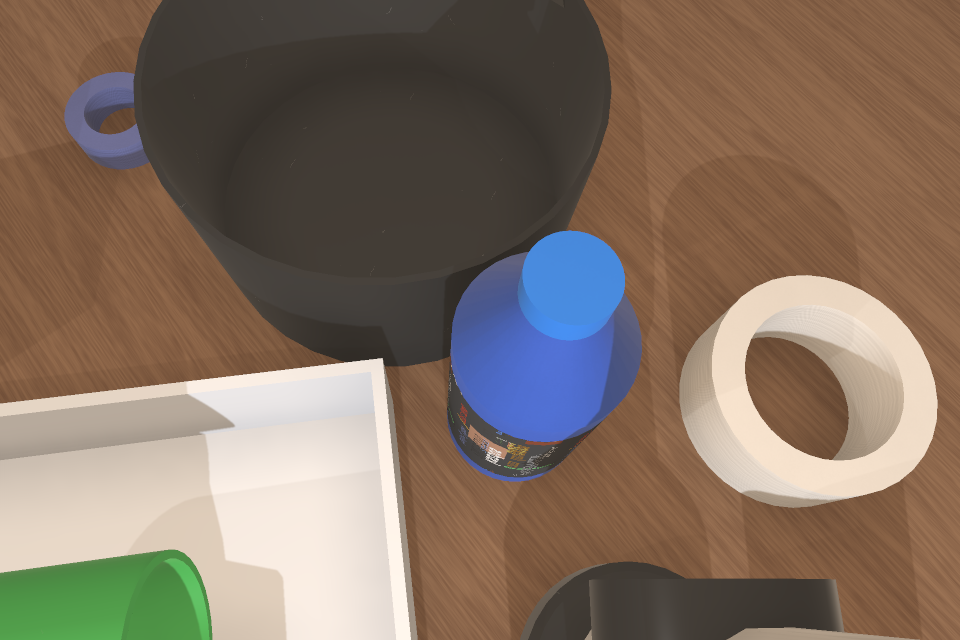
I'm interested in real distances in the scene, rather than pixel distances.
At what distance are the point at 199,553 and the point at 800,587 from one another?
10.36 inches

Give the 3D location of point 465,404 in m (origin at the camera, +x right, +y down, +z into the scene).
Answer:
(-0.005, 0.032, 0.268)

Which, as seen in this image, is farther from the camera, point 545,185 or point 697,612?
point 545,185

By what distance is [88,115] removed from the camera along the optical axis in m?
0.401

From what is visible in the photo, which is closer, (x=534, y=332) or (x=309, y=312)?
(x=534, y=332)

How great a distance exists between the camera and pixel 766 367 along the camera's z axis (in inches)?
15.19

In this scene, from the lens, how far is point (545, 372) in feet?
0.743

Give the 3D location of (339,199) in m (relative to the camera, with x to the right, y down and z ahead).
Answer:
(-0.080, -0.068, 0.403)

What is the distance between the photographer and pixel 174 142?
0.324 meters

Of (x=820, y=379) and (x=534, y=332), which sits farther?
(x=820, y=379)

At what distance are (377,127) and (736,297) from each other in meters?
0.230

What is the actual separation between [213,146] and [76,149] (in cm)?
9.8

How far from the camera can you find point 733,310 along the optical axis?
344 millimetres

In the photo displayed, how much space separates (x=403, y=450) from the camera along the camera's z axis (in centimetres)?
35.9

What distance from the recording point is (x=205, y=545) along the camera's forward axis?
335 millimetres

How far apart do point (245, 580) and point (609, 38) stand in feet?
1.256

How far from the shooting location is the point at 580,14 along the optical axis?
32.1cm
